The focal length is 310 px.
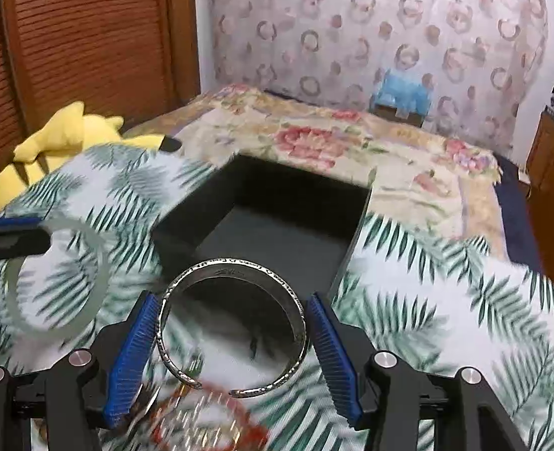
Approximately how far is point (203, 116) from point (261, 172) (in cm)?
97.8

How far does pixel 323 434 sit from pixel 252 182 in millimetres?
221

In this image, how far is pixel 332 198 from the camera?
264 mm

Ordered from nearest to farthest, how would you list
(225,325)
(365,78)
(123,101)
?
(225,325), (123,101), (365,78)

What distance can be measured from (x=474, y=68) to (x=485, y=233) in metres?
1.34

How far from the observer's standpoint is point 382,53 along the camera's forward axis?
1.65 metres

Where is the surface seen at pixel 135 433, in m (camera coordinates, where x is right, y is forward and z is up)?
(-0.082, 0.144, -0.130)

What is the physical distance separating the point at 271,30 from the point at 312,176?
2.00 meters

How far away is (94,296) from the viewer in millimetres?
219

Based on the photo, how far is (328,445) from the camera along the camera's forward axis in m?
0.15

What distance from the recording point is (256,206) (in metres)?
0.30

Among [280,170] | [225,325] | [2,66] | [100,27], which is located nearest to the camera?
[225,325]

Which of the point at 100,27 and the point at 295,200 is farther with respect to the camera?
the point at 100,27

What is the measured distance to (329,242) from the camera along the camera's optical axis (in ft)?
0.91

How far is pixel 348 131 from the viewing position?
3.867 feet

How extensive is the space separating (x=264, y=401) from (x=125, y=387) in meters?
0.13

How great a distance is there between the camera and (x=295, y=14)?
5.534 feet

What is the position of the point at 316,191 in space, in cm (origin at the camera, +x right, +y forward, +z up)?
(3.5, 26.8, 2.9)

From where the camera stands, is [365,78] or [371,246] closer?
[371,246]

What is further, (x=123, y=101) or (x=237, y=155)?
(x=123, y=101)

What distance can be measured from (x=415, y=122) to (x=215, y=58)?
1512mm

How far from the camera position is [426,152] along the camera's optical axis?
1.09m

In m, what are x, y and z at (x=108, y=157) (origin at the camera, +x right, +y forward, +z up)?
(-0.241, 0.392, 0.099)
